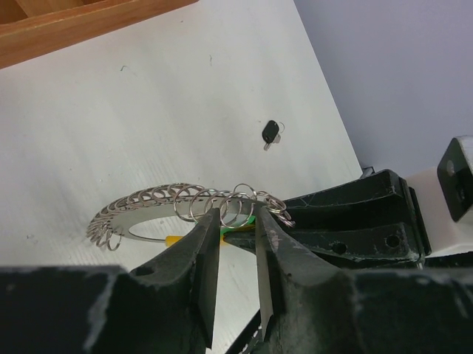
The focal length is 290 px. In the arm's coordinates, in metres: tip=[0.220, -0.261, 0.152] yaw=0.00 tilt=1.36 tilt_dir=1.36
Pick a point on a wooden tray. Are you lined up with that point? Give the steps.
Wooden tray: at (37, 27)
Spot straight below the gripper: (118, 245)
Offset right in the image ≈ -0.099 m
Offset up in the image ≈ 0.128 m
Image right, in the arm's axes = (cos(yaw), sin(yaw)) = (cos(0.00), sin(0.00)) = (1.000, 0.000)
Image up, in the arm's axes = (-sin(yaw), cos(yaw)) = (0.000, 1.000)
Move = offset right × image right + offset up × image up = -0.099 × (1.000, 0.000) + 0.128 × (0.000, 1.000) = (-0.099, 0.128) m
New position = tip + move = (0.220, -0.261) + (-0.099, 0.128) = (0.121, -0.133) m
Distance to move = √((-0.099)² + 0.128²) = 0.162 m
Lined up (within 0.02 m)? 0.162 ≥ 0.02, so no
